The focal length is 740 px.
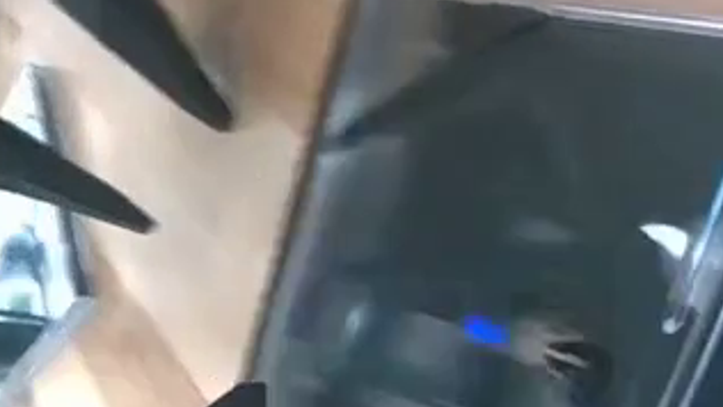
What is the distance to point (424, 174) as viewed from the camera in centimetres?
17.3

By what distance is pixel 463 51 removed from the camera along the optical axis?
6.69 inches

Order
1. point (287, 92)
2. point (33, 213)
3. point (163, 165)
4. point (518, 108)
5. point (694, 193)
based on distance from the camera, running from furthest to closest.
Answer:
point (33, 213), point (163, 165), point (287, 92), point (518, 108), point (694, 193)

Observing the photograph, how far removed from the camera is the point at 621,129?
14.1 centimetres

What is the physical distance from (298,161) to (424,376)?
0.243 ft

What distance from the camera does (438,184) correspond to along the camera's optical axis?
0.170 m

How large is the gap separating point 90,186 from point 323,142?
6.8 centimetres

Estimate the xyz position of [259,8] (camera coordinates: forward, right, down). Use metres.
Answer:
(0.231, -0.031, -0.059)

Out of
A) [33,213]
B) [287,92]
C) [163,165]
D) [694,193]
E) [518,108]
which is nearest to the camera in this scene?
[694,193]

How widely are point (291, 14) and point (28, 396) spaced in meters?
0.224

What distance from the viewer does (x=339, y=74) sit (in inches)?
7.96

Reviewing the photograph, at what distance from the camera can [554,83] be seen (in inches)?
5.99

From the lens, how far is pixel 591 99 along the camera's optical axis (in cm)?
14.6

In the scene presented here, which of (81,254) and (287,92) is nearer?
(287,92)

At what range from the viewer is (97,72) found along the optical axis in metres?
0.309

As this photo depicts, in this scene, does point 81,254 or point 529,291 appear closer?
point 529,291

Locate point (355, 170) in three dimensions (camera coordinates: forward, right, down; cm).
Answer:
(19.0, -0.2, -0.8)

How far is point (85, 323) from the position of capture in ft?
0.965

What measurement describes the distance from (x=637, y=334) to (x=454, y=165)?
0.054m

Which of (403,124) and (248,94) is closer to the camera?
(403,124)

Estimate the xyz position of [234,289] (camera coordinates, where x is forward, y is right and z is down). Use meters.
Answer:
(0.223, -0.039, 0.026)

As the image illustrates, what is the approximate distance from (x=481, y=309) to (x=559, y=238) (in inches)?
0.88
